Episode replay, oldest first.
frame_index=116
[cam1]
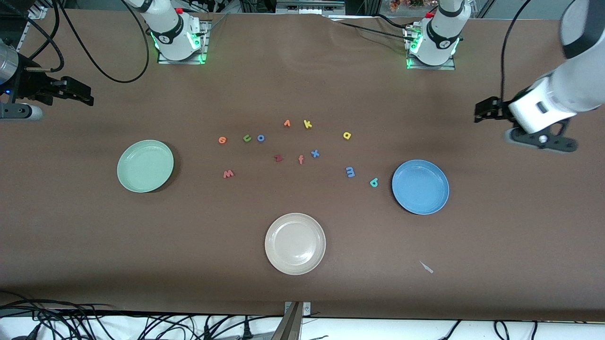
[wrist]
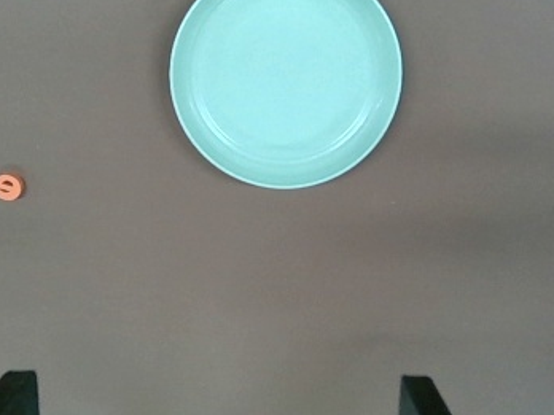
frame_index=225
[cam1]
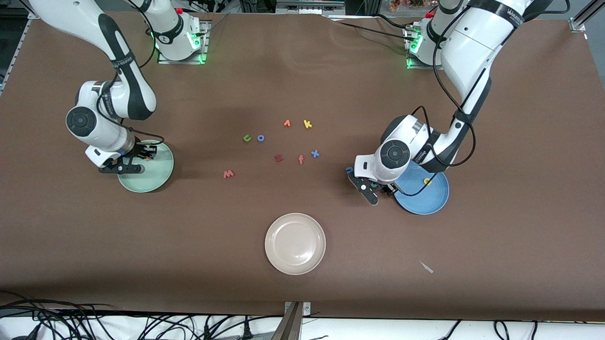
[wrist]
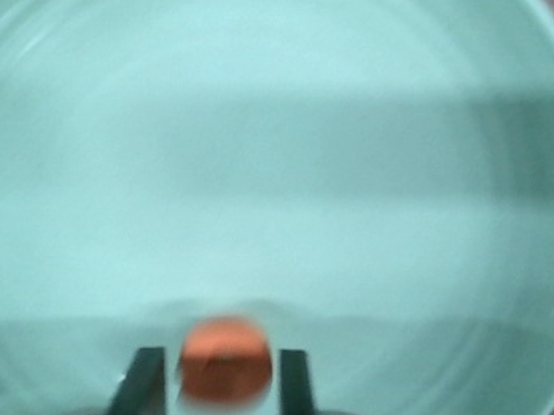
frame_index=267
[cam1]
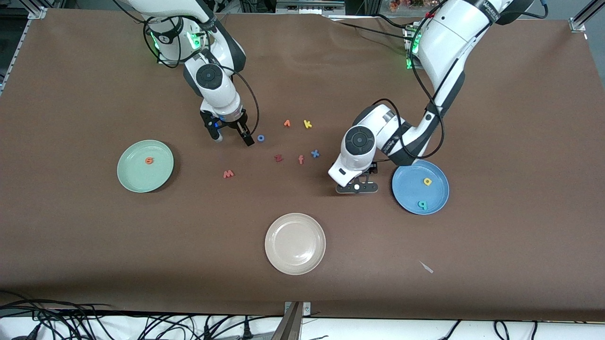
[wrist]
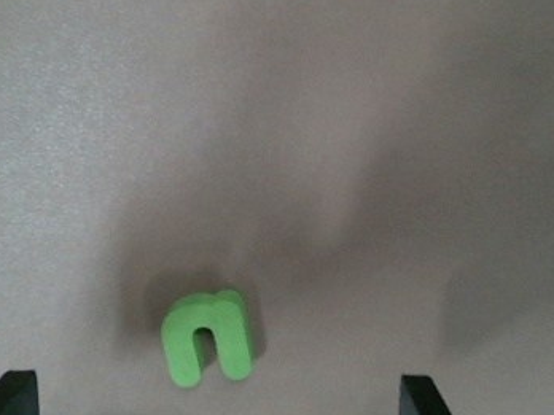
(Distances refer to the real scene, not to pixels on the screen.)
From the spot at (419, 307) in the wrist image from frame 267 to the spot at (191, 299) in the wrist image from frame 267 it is 6.3 cm.
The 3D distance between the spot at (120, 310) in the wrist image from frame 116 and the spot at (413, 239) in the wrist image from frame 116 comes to 30.0 cm.
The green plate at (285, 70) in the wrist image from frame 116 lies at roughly 53.8 cm from the camera.
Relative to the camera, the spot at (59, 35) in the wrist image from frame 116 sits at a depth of 52.5 cm.
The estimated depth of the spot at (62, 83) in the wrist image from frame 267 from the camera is 16.0 cm.
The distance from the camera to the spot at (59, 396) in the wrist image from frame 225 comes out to 18.7 cm.
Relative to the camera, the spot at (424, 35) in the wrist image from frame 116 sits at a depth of 53.3 cm.
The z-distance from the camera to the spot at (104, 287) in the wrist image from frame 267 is 17.6 cm.
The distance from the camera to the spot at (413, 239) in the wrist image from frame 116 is 60.3 cm.
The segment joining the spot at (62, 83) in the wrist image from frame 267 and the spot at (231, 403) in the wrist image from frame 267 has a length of 10.3 cm.
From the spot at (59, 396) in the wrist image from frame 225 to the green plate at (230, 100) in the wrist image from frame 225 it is 10.3 cm.
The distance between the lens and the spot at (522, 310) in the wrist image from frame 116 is 63.5 cm.
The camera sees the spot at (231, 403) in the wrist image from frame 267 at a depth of 18.5 cm.
